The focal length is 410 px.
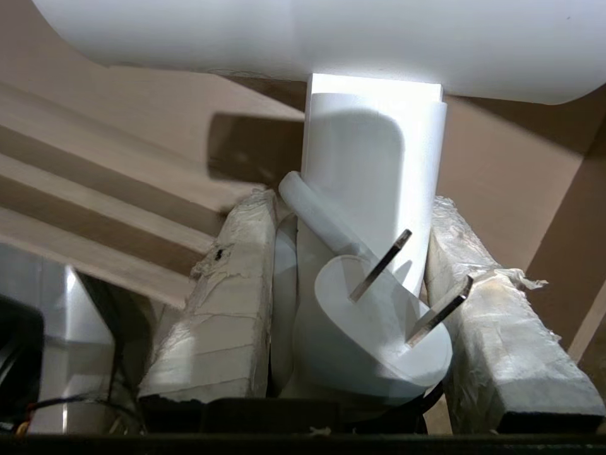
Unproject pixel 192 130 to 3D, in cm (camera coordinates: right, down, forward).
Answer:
(-12.0, -10.5, 44.2)

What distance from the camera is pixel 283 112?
1.449ft

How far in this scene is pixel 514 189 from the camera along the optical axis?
474 mm

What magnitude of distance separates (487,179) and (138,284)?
39.0 cm

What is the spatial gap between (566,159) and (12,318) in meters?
0.678

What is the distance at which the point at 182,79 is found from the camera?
433 millimetres

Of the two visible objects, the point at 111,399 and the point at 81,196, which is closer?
the point at 81,196

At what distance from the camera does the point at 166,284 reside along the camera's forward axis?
316 millimetres

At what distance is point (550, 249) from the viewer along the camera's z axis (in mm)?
463

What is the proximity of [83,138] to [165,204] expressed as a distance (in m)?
0.112

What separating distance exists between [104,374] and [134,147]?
309 mm

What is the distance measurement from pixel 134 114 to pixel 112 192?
87mm

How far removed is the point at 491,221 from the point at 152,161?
394mm

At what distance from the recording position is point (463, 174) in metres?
0.468

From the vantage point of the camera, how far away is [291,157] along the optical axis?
1.475 ft

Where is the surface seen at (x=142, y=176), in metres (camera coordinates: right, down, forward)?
(-0.175, -0.055, 0.447)

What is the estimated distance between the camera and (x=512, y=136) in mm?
465

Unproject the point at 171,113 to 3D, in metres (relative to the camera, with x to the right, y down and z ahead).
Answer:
(-0.141, -0.122, 0.438)

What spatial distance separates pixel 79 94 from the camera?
1.413 feet
